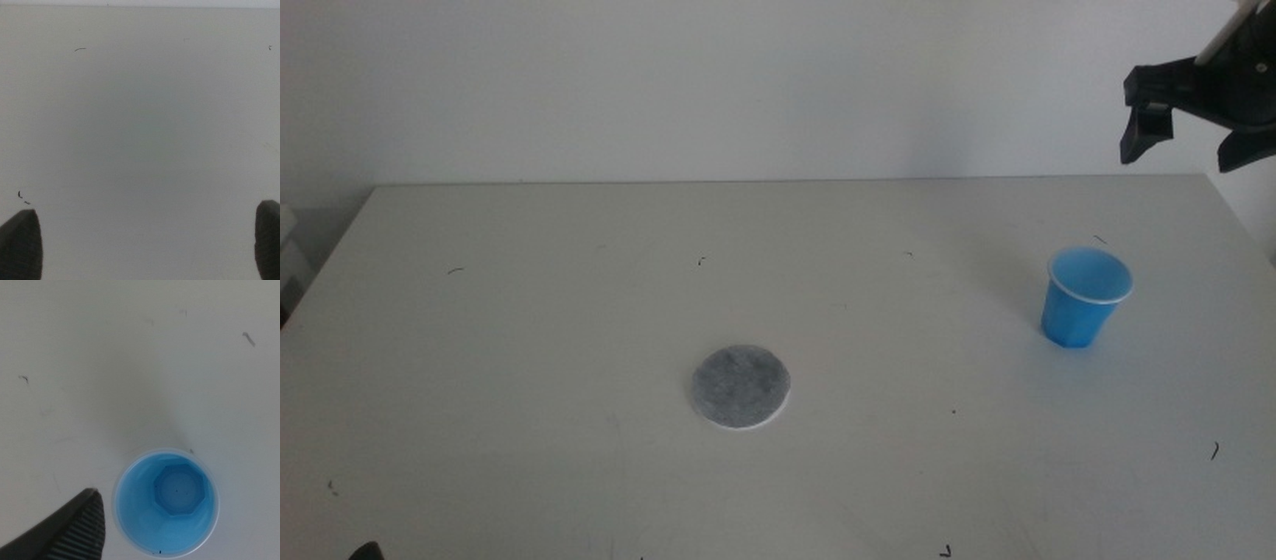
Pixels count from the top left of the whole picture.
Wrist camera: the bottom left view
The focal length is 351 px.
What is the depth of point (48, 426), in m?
0.337
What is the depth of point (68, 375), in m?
0.339
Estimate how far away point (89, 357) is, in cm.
33.9
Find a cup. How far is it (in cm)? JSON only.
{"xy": [166, 502], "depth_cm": 31.7}
